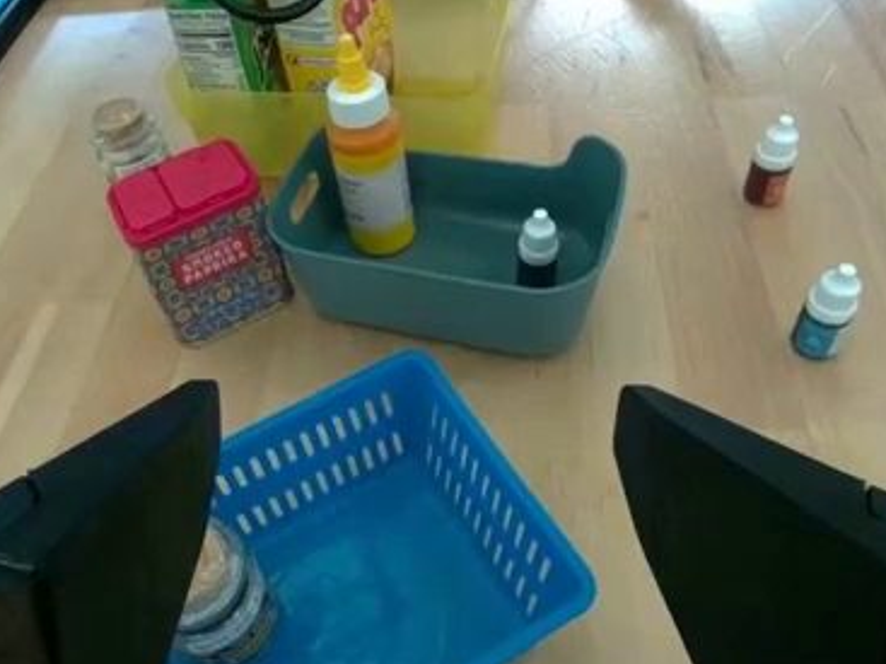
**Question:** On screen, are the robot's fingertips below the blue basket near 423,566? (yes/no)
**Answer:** No.

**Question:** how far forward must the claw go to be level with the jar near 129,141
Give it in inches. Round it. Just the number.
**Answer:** 14

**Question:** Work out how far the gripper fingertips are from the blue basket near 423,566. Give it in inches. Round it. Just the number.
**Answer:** 8

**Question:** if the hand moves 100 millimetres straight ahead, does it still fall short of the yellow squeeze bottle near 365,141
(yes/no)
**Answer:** Yes.

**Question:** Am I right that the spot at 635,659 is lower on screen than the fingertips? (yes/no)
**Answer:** Yes.

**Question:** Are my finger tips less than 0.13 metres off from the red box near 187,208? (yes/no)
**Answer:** No.

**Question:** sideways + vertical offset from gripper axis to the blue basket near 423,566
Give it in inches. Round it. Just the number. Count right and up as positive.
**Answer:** 1, -6

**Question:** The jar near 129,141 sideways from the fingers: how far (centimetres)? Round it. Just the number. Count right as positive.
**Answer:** -13

